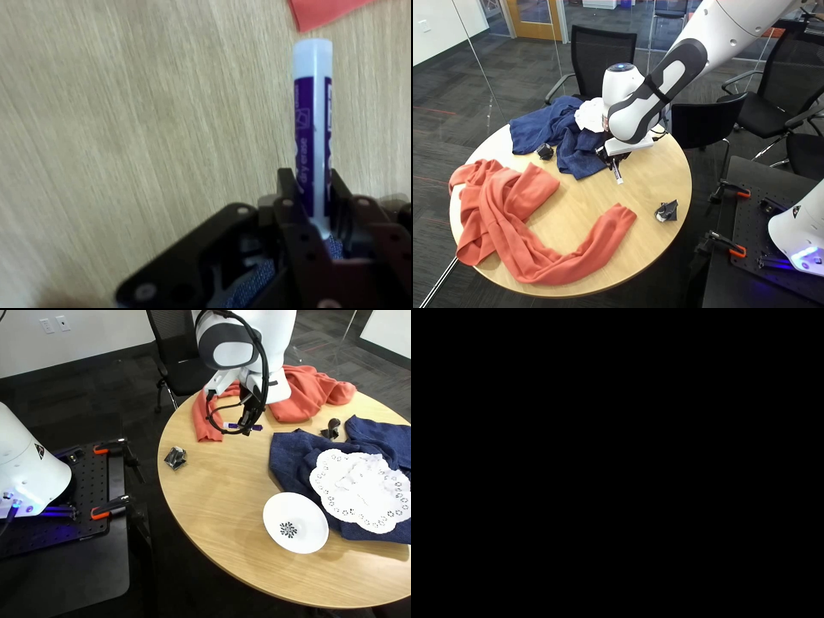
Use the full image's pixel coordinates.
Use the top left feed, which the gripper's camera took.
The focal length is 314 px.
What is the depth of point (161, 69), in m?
0.228
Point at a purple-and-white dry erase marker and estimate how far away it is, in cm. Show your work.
Position in the image: (310, 107)
Opposite edges: (295, 138), (330, 138)
Apparent span = 330 - 295 = 35 px
Physical span ≈ 1.5 cm
Depth = focal length × physical span / apparent span = 314 × 1.5 / 35 = 13.5 cm
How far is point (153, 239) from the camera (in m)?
0.274
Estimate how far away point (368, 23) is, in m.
0.230
